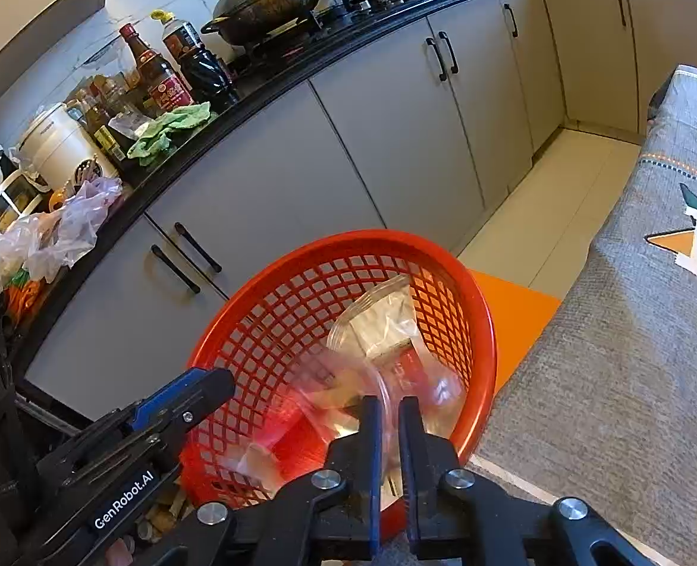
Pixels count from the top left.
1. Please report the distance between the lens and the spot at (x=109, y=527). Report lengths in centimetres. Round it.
9 centimetres.
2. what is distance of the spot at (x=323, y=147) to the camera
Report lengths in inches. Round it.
Close to 28 inches.
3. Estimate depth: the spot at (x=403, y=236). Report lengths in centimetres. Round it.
About 23 centimetres from the camera.
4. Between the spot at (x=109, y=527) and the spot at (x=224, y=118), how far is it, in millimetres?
Around 616 millimetres, point to point.
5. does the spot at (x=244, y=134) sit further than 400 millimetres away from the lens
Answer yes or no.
yes
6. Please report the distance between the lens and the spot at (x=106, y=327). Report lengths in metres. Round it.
That's 0.55 metres.
